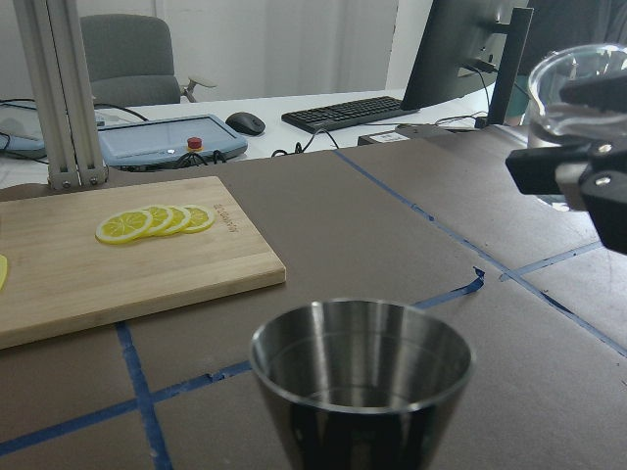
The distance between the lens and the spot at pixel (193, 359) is 37 cm.
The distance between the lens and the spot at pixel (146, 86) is 200 cm.
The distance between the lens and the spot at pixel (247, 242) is 49 cm.
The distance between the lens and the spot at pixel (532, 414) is 35 cm.
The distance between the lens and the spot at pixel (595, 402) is 36 cm.
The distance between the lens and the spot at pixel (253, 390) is 35 cm.
